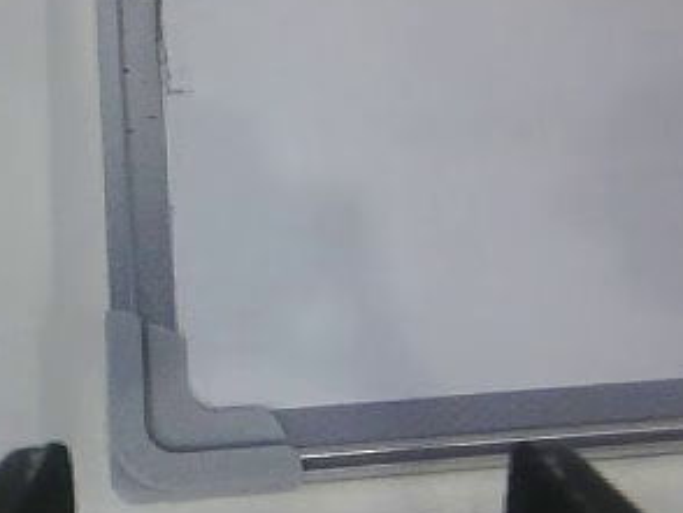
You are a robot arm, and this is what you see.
Pixel (512, 430) lies at roughly 0.297 m from the camera.
Pixel (379, 240) lies at roughly 0.314 m from the camera.
Pixel (386, 316) lies at roughly 0.306 m from the camera.
Pixel (428, 386) lies at roughly 0.300 m from the camera.
Pixel (493, 98) lies at roughly 0.332 m from the camera.
Pixel (449, 490) lies at roughly 0.297 m from the camera.
